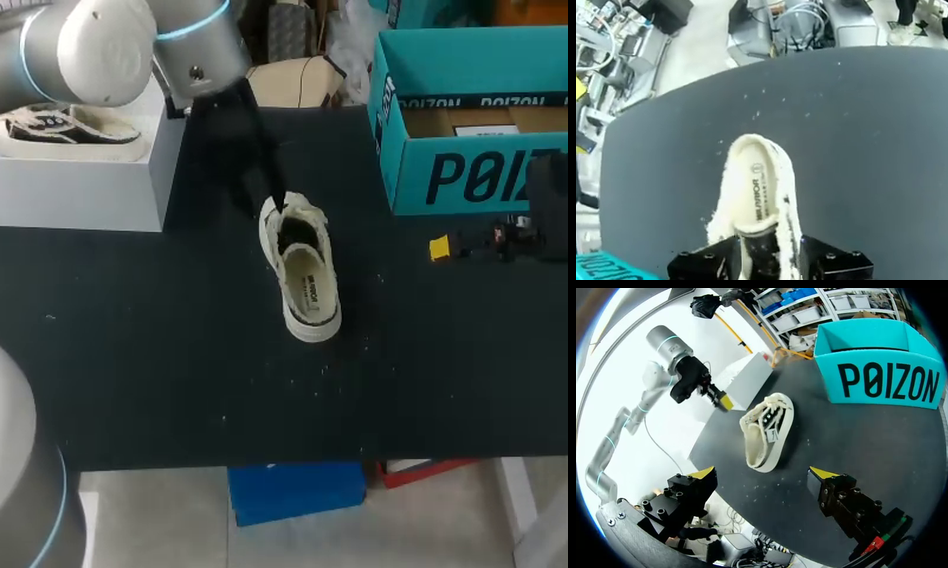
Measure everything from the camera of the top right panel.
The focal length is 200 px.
Of the shoe @ (757, 190) and the spot at pixel (679, 76), the one farther from the camera is the spot at pixel (679, 76).
The depth of the spot at pixel (844, 186) is 22.9 centimeters.
The camera is separated from the spot at pixel (780, 125) by 28.1 centimeters.
Between the spot at pixel (891, 257) and the spot at pixel (619, 234), the nearer to the camera turns out to be the spot at pixel (891, 257).
The distance from the camera to the spot at pixel (678, 82) is 152.4 centimeters.
The distance from the shoe @ (757, 190) to the spot at pixel (891, 257) is 19.6 centimeters.
